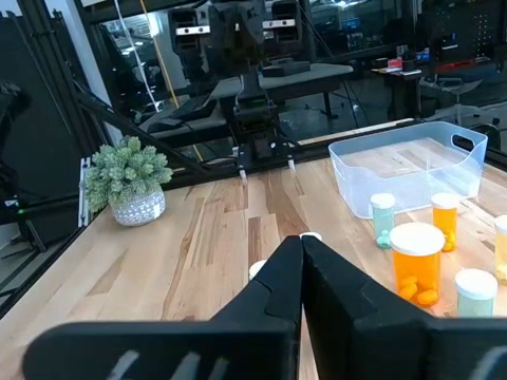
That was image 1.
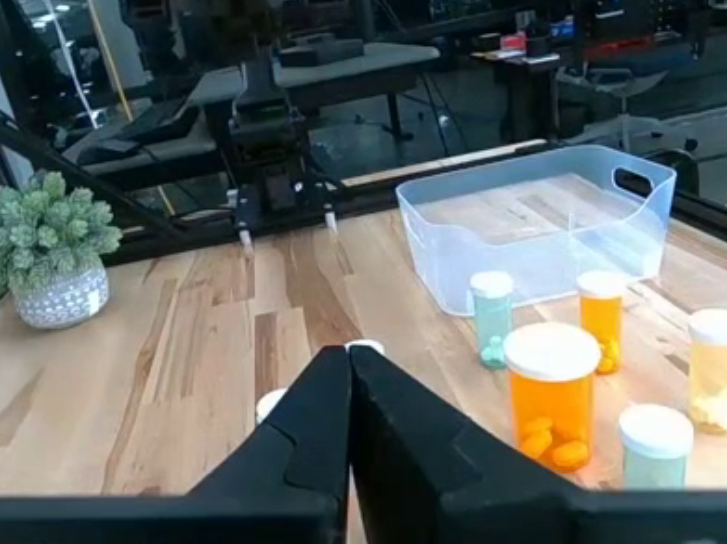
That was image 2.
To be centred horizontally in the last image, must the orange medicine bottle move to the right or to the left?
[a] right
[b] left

b

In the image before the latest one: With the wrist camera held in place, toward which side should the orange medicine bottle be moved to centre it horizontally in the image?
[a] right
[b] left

b

